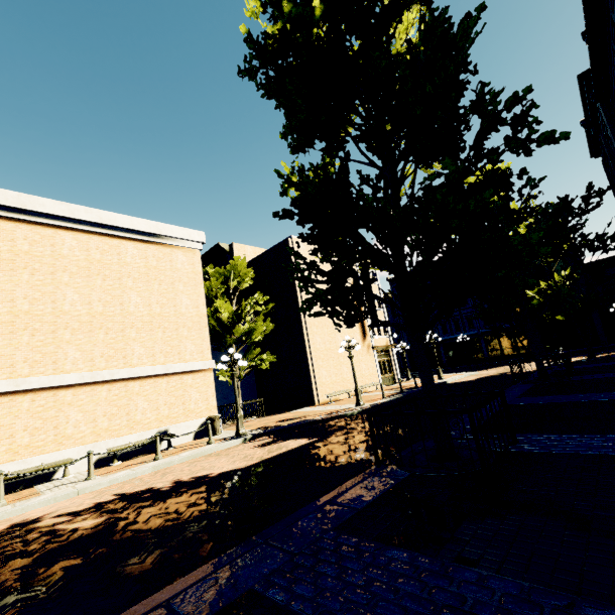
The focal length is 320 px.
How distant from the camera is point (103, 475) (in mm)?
10262

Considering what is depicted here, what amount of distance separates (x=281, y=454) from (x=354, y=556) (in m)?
6.34

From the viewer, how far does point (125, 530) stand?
569 centimetres

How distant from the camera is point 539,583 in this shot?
2669 mm

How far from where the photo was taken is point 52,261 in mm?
12749

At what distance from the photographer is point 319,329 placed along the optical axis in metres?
22.6

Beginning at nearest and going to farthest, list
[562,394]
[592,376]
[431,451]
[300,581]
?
1. [300,581]
2. [431,451]
3. [562,394]
4. [592,376]

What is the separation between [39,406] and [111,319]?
3.93 metres

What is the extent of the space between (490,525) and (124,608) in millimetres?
4187

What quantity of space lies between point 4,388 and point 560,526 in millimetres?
14733

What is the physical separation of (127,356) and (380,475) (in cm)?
1192

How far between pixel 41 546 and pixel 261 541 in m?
4.46

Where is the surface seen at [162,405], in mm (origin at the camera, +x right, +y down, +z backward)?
(-6318, 4319, -14122)

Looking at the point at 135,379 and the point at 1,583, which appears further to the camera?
the point at 135,379

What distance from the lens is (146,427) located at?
44.2ft

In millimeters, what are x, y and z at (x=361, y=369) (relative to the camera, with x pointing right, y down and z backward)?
(4182, 4823, -24791)

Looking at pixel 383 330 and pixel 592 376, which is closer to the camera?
pixel 592 376

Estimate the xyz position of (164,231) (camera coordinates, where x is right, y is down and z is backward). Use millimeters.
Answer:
(-7029, -3733, -16081)

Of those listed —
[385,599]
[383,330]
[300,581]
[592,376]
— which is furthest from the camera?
[383,330]

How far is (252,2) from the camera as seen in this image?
745 cm

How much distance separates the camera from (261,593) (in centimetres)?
312

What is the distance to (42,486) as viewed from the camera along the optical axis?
1002cm

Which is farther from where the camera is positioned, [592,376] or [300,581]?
[592,376]
